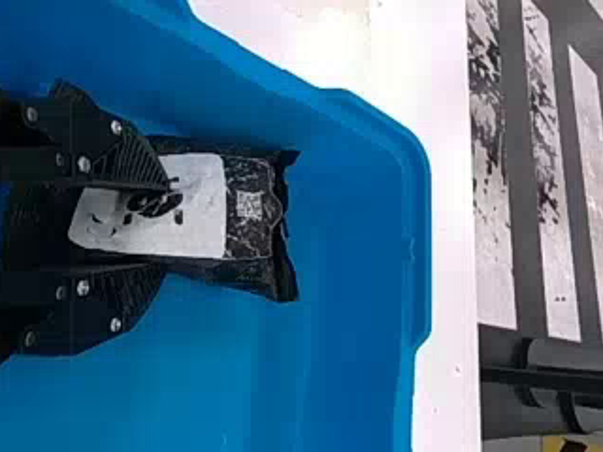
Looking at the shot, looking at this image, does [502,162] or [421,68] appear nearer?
[421,68]

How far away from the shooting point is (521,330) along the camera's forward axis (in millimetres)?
1968

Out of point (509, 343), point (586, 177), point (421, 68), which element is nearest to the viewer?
point (421, 68)

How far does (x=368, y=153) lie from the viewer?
0.795 feet

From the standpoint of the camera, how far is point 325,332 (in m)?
0.254

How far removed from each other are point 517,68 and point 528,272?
1.260 meters

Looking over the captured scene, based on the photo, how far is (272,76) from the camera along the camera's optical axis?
19.9cm

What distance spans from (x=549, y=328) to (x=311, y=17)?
2346 millimetres

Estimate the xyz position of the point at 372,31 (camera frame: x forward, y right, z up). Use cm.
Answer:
(36.9, 6.4, 17.7)

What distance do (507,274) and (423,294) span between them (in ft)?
6.548

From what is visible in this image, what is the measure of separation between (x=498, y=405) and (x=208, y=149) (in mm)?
1961

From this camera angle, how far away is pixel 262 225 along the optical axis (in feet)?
0.663

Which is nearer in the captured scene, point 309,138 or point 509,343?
point 309,138

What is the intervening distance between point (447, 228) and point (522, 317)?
6.301ft

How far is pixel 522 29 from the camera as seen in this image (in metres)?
2.653

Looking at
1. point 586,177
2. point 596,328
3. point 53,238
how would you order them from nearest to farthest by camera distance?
point 53,238 < point 596,328 < point 586,177

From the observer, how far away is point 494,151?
6.967ft

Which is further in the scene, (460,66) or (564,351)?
(564,351)

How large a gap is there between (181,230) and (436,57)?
360 mm

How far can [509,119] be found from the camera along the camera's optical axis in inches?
90.28

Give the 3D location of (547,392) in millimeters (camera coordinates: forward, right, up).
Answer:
(2023, 1211, -823)

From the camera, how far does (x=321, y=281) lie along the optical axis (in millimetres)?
266

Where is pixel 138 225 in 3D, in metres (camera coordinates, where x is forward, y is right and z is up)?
(0.175, -0.070, 0.000)
